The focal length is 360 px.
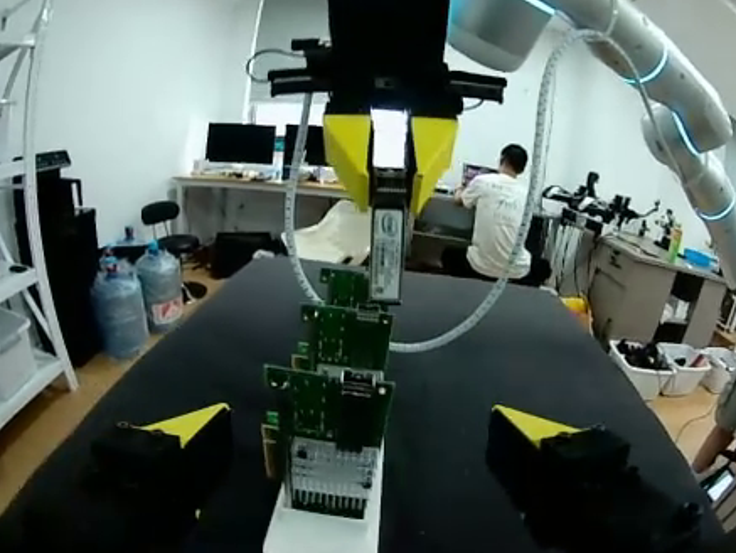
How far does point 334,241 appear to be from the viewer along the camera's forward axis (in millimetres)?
2094

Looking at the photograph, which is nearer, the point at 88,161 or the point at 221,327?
the point at 221,327

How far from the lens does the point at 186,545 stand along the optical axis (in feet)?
0.569

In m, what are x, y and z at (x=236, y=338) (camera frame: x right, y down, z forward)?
(-0.177, 0.083, 0.451)

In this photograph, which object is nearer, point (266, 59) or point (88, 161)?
point (88, 161)

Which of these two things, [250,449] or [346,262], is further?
[346,262]

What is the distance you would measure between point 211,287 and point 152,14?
207.1cm

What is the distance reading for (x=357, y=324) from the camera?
237 mm

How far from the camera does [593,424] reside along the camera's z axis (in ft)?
1.105

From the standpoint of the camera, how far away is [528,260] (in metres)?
2.020

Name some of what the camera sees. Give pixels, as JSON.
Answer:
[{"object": "optical module", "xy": [384, 250]}]

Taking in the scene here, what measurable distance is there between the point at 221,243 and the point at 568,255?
2588mm

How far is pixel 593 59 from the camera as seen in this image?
2329 millimetres

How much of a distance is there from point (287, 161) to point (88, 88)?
65.42 inches

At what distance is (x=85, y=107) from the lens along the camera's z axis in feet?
4.403

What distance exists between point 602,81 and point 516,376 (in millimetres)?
3382

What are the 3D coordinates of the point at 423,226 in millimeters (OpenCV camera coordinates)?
(451, -403, 2839)

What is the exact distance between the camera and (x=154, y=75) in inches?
72.99
